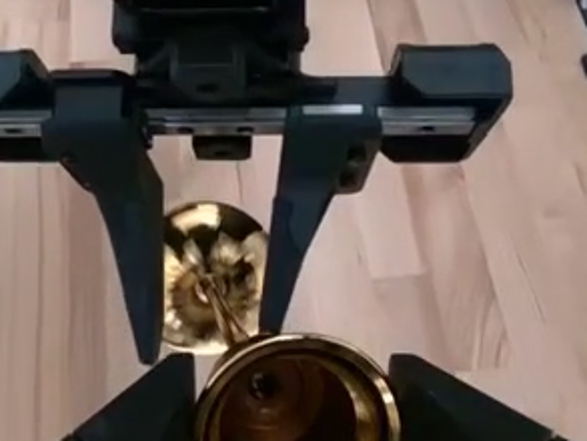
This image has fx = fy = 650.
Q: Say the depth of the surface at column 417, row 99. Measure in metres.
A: about 0.204 m
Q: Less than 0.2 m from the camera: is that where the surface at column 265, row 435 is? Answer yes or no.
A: yes
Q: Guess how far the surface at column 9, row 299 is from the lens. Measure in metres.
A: about 0.478 m
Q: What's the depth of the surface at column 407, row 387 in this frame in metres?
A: about 0.092 m
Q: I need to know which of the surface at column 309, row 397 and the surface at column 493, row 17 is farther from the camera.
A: the surface at column 493, row 17
